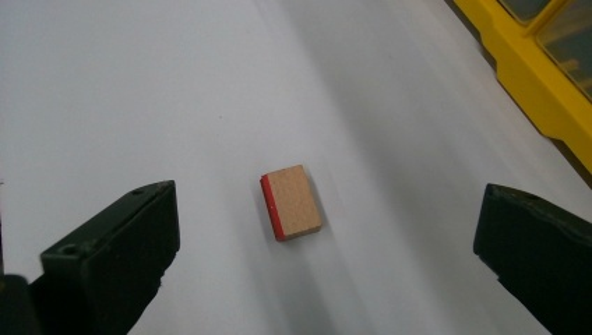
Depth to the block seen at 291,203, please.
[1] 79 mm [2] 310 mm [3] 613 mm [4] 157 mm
[4]
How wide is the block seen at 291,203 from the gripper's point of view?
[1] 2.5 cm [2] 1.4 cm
[1]
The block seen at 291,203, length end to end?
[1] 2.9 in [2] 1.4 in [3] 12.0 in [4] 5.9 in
[2]
